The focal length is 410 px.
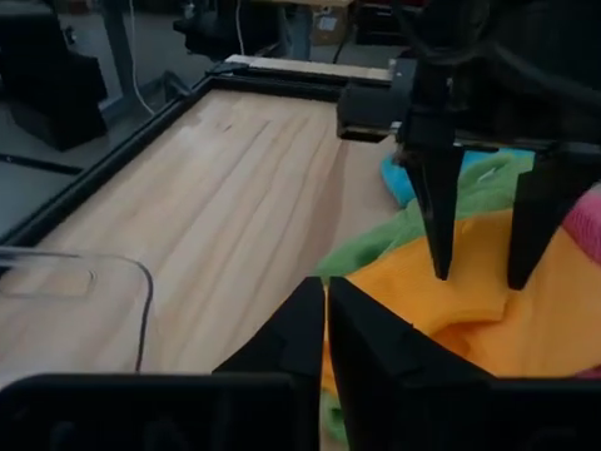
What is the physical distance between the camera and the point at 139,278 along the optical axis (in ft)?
1.17

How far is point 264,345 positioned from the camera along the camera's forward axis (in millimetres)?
67

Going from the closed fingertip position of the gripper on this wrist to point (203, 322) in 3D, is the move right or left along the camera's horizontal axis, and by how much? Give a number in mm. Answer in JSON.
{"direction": "left", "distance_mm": 86}

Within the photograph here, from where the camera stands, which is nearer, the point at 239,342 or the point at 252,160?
the point at 239,342

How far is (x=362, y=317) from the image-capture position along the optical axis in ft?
0.26

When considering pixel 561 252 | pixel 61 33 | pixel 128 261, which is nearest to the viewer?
pixel 561 252

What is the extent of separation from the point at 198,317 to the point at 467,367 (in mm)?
290

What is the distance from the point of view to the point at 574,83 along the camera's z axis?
160 mm

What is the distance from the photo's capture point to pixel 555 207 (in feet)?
0.70

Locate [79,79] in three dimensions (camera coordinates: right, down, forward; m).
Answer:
(-1.153, -0.760, 2.084)

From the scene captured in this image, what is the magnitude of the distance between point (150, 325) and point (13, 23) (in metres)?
2.15

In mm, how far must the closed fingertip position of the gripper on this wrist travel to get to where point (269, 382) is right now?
75

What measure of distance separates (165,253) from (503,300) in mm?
287

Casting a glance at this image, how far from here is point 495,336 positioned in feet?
0.73

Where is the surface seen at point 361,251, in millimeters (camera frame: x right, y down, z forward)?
(51, 22, 346)

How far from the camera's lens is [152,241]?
1.292 ft

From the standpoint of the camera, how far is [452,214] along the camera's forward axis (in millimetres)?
220

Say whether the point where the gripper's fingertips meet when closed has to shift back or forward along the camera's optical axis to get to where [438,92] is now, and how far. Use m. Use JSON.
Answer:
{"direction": "forward", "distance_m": 0.100}

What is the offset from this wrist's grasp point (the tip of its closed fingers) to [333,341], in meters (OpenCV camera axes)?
(-0.001, 0.007, -0.014)

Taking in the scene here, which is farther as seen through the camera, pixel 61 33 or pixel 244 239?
pixel 61 33

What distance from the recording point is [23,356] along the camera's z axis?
29.3cm

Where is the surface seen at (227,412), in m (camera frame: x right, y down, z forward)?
(-0.006, 0.016, 0.034)

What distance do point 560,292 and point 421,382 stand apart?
0.789 ft

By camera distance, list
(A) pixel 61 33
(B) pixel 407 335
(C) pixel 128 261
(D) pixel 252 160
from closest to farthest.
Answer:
(B) pixel 407 335 < (C) pixel 128 261 < (D) pixel 252 160 < (A) pixel 61 33

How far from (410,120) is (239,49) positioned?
223.0 cm

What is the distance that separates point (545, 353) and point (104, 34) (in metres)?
3.05

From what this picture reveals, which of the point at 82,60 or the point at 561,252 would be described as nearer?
the point at 561,252
